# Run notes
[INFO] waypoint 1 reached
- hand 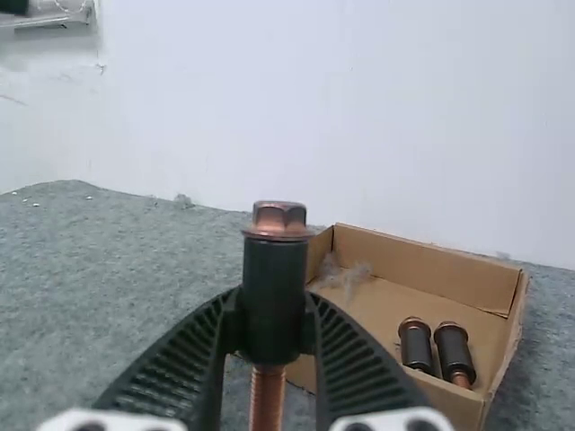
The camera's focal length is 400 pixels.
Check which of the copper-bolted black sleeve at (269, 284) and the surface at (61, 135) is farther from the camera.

Between the copper-bolted black sleeve at (269, 284) and the surface at (61, 135), the object deeper in the scene is the surface at (61, 135).

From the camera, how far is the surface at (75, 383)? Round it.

In this image, the depth of the surface at (75, 383) is roughly 10 inches.

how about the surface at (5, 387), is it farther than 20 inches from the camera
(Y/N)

N.

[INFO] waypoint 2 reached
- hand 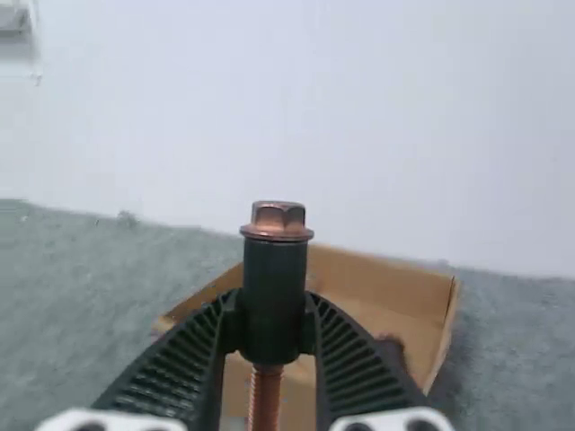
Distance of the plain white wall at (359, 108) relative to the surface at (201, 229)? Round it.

The real-world distance between the surface at (201, 229) and the plain white wall at (359, 108) is approximately 11 inches.

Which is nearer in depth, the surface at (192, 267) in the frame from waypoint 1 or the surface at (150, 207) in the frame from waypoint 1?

In the comparison between the surface at (192, 267) in the frame from waypoint 1 and the surface at (150, 207) in the frame from waypoint 1, the closer to the camera is the surface at (192, 267) in the frame from waypoint 1.

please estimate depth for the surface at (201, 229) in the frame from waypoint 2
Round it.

The distance between the lens and the surface at (201, 229) in the frame from waypoint 2 is 23 inches.

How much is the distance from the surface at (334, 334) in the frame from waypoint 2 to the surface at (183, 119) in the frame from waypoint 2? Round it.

The surface at (183, 119) in the frame from waypoint 2 lies at a distance from the surface at (334, 334) in the frame from waypoint 2 of about 19 inches.

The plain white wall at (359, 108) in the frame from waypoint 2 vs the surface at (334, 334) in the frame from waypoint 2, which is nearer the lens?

Looking at the plain white wall at (359, 108) in the frame from waypoint 2 and the surface at (334, 334) in the frame from waypoint 2, the camera sits closer to the surface at (334, 334) in the frame from waypoint 2.

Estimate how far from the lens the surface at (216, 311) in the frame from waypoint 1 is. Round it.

The camera sees the surface at (216, 311) in the frame from waypoint 1 at a depth of 5 inches.

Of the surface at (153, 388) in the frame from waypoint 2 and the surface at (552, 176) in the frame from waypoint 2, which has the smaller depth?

Between the surface at (153, 388) in the frame from waypoint 2 and the surface at (552, 176) in the frame from waypoint 2, the one closer to the camera is the surface at (153, 388) in the frame from waypoint 2.

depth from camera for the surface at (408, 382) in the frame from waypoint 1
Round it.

The camera sees the surface at (408, 382) in the frame from waypoint 1 at a depth of 3 inches.

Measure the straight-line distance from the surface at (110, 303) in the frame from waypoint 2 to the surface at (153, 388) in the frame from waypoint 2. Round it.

Measured in 3D, the distance from the surface at (110, 303) in the frame from waypoint 2 to the surface at (153, 388) in the frame from waypoint 2 is 13 inches.

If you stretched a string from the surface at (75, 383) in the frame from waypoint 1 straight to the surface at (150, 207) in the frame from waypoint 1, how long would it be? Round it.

Measured in 3D, the distance from the surface at (75, 383) in the frame from waypoint 1 to the surface at (150, 207) in the frame from waypoint 1 is 15 inches.

